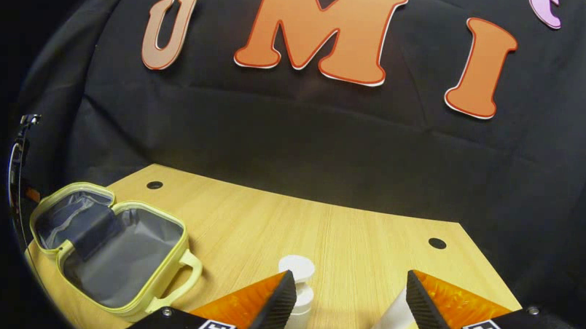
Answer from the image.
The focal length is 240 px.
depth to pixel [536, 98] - 33.5 cm
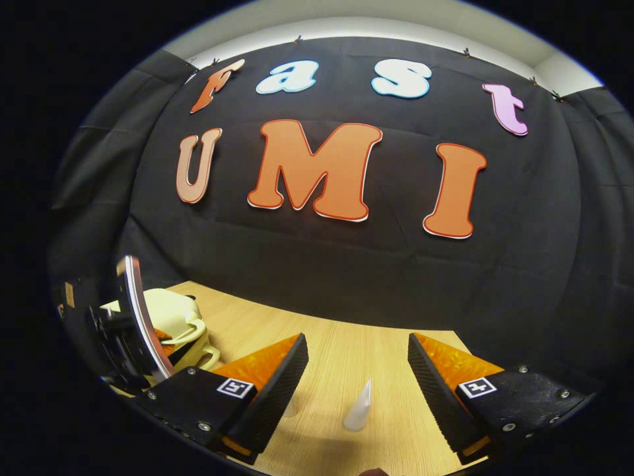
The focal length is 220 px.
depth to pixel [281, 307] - 69.5 cm
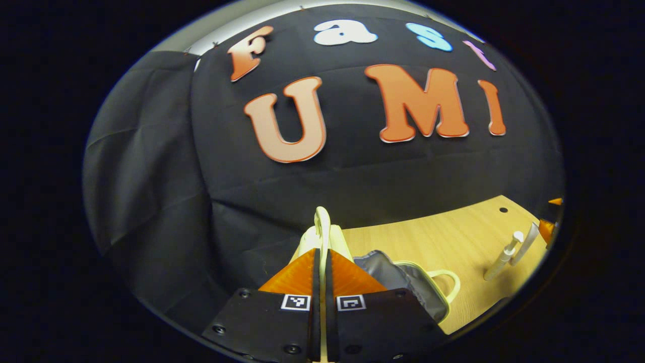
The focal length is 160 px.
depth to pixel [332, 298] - 7.2 cm
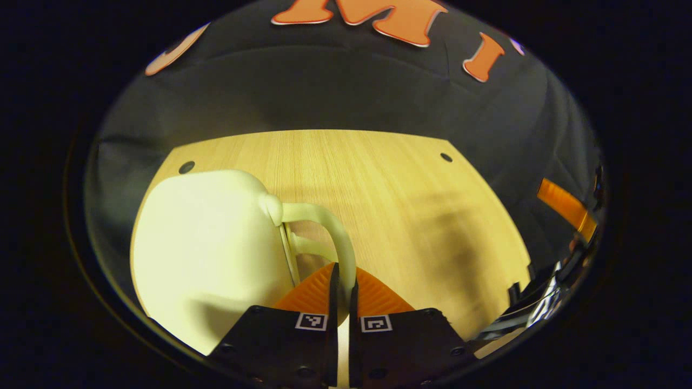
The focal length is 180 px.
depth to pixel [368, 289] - 10.3 cm
